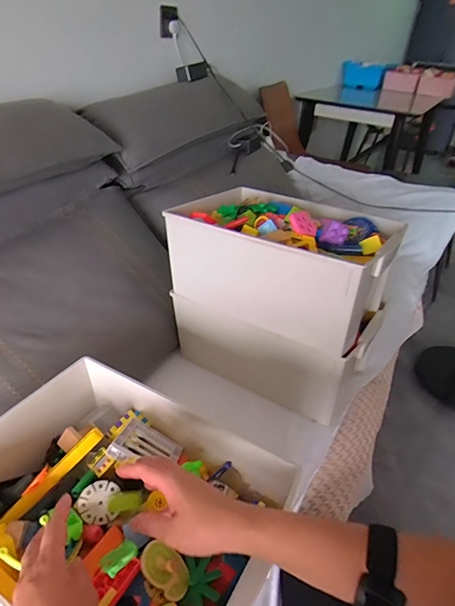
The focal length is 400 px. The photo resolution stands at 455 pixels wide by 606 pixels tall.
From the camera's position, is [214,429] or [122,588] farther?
[214,429]

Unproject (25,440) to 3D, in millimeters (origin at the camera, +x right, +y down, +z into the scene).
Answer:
(-312, 213, 614)

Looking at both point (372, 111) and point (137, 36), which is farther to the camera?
point (372, 111)

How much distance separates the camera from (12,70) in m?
1.386

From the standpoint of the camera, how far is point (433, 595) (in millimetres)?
324

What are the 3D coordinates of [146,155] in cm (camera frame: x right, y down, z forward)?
(-21.6, -39.3, 106.2)

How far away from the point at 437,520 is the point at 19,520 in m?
1.005

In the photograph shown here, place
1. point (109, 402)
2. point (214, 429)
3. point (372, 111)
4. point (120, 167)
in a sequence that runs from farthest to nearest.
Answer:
point (372, 111) > point (120, 167) > point (109, 402) > point (214, 429)

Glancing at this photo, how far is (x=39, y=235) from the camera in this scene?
0.823 metres

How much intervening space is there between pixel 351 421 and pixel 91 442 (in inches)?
19.98

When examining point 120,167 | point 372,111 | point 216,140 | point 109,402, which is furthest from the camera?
point 372,111

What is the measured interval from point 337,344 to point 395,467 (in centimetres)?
73.2

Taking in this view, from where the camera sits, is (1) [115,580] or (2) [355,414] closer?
(1) [115,580]

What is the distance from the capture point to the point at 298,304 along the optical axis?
0.673 metres

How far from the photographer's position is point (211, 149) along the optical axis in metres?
1.302

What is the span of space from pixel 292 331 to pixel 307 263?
0.147m

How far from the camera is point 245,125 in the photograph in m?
1.335

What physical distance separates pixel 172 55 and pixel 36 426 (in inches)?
46.43

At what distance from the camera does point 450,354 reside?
4.799 feet

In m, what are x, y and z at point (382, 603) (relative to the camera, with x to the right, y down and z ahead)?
(0.127, 0.247, 0.327)

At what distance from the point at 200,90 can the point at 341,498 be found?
117.8 cm

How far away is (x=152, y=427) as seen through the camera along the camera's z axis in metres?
0.638

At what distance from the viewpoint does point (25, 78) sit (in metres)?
1.396
